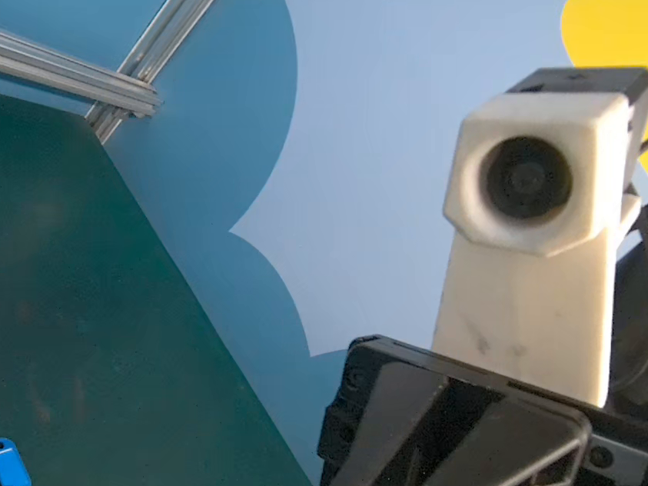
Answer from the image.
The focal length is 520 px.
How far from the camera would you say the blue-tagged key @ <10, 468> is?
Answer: Approximately 13.2 in.
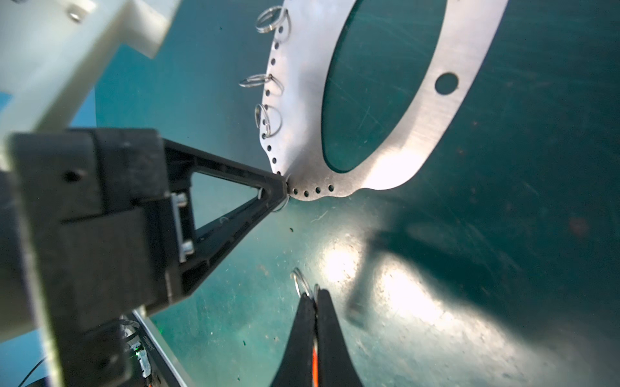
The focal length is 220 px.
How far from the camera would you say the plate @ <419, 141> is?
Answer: Approximately 4.1 in.
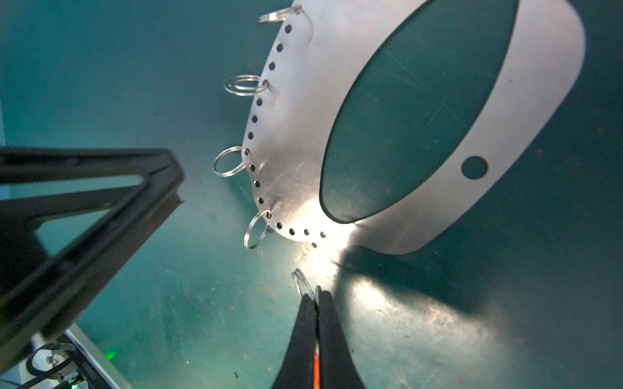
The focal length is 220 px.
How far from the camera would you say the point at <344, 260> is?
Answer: Approximately 4.6 in.
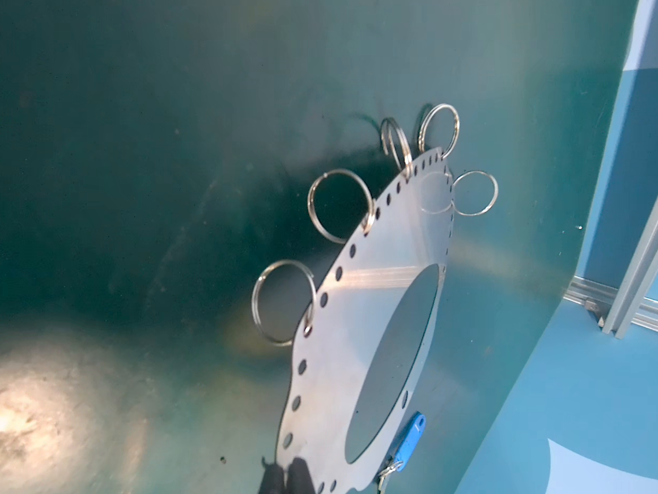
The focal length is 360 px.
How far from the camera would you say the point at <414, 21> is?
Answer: Approximately 5.7 in.
